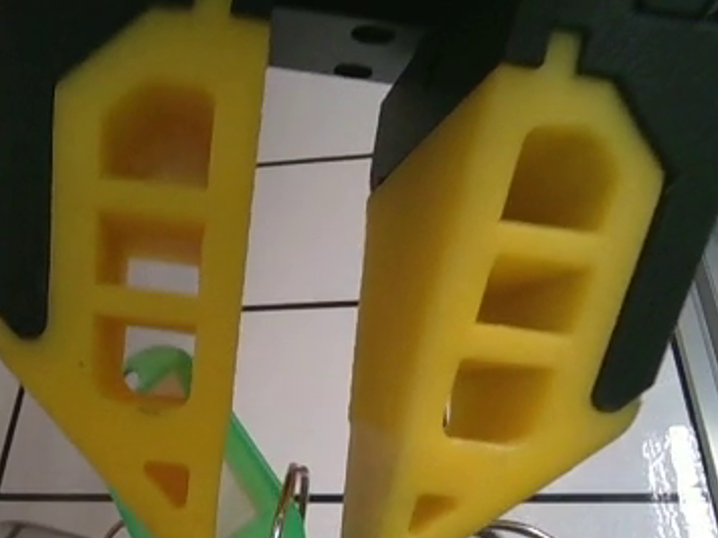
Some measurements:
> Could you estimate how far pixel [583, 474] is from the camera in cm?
Pixel [583, 474] sits about 32.8 cm away.
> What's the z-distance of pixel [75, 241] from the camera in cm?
The depth is 7.8 cm.
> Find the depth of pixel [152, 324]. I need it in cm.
Around 8.2 cm.
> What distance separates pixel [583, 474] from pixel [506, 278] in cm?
Just about 25.8 cm.
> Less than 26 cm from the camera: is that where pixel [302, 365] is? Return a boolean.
false
